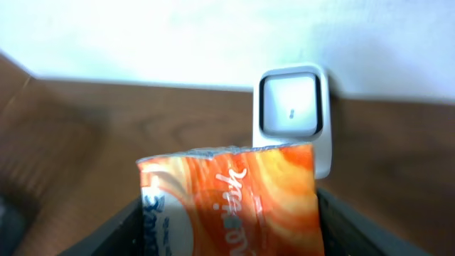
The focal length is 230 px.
- Estimate the gripper-frame move that brings the fingertips to the orange-red snack packet at (229, 199). I need it in cm.
- Go 0.2 centimeters right, 1.7 centimeters up and 1.2 centimeters back.
